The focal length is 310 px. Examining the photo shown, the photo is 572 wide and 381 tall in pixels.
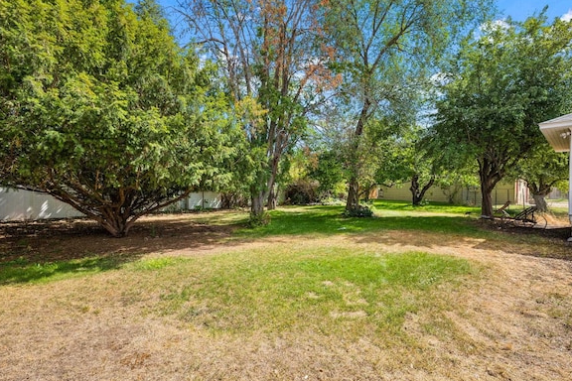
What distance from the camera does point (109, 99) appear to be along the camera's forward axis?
557cm

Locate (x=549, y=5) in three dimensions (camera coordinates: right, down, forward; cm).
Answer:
(961, -674, 1113)

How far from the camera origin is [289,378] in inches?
100

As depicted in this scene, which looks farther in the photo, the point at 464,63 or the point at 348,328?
the point at 464,63

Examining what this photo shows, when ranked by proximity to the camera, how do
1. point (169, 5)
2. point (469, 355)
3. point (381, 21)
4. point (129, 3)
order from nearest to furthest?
point (469, 355)
point (129, 3)
point (169, 5)
point (381, 21)

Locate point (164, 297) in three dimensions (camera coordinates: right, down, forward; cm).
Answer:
(-168, 148, 431)

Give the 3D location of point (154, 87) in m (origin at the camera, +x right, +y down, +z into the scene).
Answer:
(-2.94, -2.30, 7.04)

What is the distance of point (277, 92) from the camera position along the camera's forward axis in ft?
34.6

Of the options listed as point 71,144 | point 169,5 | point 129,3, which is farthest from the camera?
point 169,5

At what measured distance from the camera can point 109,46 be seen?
7069 millimetres

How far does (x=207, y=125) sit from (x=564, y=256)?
8.09m

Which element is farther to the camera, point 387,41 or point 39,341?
point 387,41

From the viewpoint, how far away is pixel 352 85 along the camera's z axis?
12.0 metres

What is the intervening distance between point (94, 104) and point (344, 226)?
805 centimetres

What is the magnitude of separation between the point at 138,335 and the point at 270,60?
973cm

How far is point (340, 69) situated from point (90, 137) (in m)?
8.55

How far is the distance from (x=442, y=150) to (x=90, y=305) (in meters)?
11.4

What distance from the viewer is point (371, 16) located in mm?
13547

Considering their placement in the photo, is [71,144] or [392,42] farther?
[392,42]

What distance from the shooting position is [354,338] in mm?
3120

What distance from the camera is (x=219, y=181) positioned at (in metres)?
7.58

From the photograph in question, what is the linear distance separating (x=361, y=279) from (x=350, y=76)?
986 centimetres

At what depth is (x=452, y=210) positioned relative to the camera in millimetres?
17670
